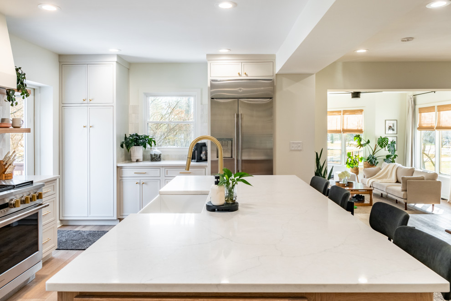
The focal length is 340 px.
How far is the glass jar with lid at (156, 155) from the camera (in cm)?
527.7
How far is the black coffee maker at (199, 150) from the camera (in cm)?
512.1
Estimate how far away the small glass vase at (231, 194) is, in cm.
186.9
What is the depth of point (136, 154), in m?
5.133
